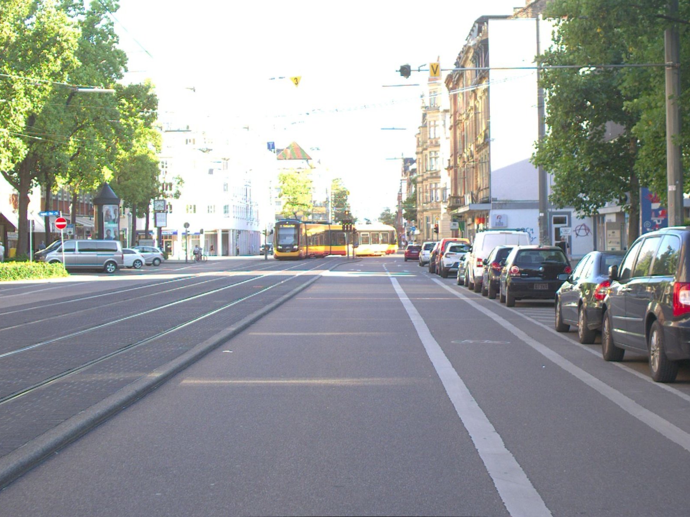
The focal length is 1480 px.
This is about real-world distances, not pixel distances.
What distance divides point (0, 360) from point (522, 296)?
1864cm

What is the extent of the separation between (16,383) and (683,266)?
725cm

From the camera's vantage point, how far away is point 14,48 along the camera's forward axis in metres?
76.3

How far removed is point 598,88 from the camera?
49.3m

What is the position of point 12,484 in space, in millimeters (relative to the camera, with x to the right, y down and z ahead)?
(-2023, 1364, 9013)

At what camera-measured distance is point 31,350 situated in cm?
2045

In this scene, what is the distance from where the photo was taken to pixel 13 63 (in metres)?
76.7

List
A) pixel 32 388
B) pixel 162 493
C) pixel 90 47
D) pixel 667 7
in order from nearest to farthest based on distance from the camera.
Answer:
pixel 162 493, pixel 32 388, pixel 667 7, pixel 90 47

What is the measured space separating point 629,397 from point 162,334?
1046 centimetres

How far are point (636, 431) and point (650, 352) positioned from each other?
18.0 ft

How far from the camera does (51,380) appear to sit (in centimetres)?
1594

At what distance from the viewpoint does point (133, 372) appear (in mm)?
16388

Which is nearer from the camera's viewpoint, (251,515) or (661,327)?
(251,515)

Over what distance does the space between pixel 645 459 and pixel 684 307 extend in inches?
208

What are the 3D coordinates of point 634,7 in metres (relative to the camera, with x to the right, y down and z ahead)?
(6.54, -5.66, 33.36)

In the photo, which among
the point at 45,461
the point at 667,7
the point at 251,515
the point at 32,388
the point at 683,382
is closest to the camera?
the point at 251,515

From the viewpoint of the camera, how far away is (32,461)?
32.0ft

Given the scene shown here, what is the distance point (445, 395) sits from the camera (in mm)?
15070

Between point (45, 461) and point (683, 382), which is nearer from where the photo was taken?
point (45, 461)

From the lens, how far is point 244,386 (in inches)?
615

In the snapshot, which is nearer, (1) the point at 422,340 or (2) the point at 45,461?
(2) the point at 45,461

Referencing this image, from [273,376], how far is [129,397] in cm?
336

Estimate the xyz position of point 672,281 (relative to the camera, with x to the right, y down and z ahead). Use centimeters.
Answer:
(366, 25, 1649)
